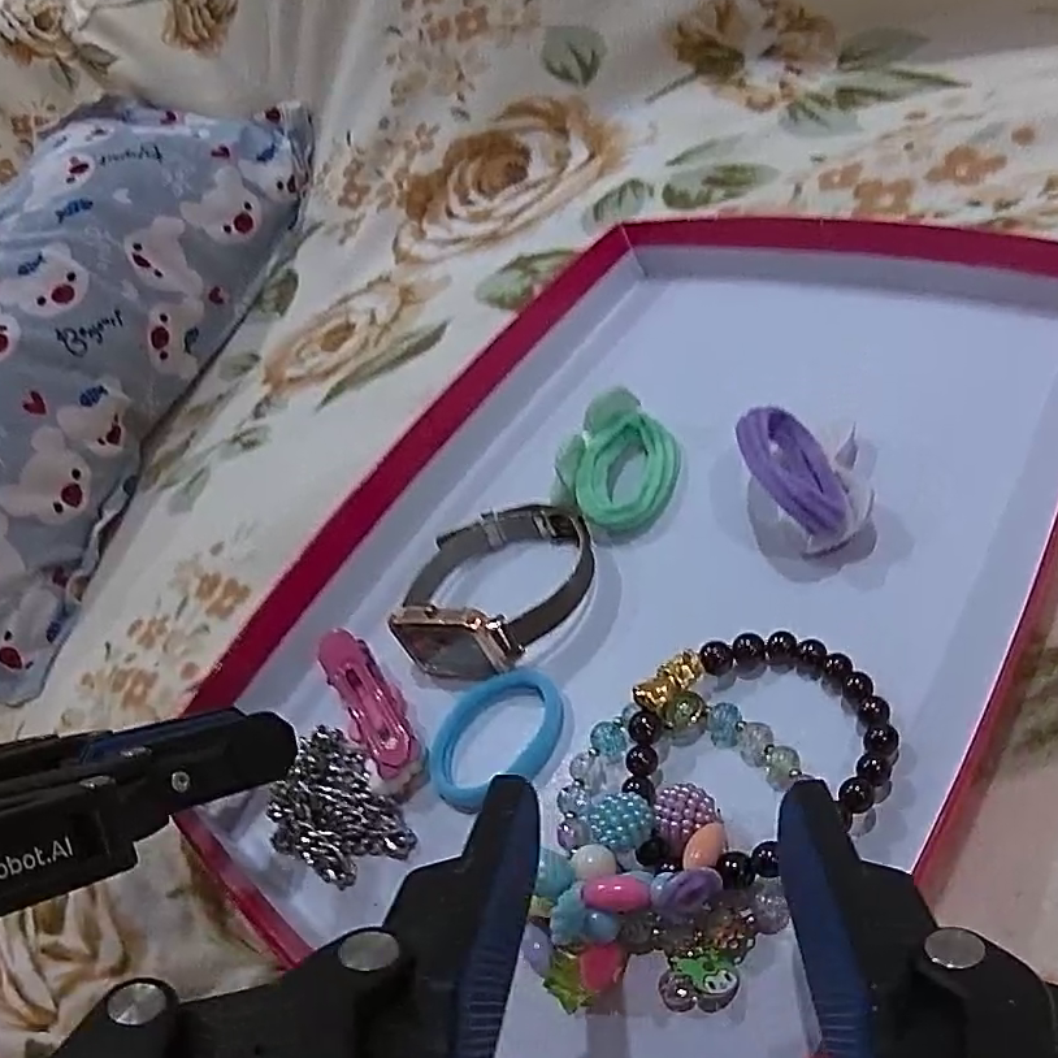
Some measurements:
Prompt: Next, the distance between the patterned pillow @ column 8, row 406 and the watch @ column 449, row 641.
Response: Approx. 461 millimetres.

Prompt: For my lab report, what is the width of the watch?
Response: Approx. 67 millimetres.

Prompt: camera to the patterned pillow distance pls
Response: Approx. 416 millimetres.

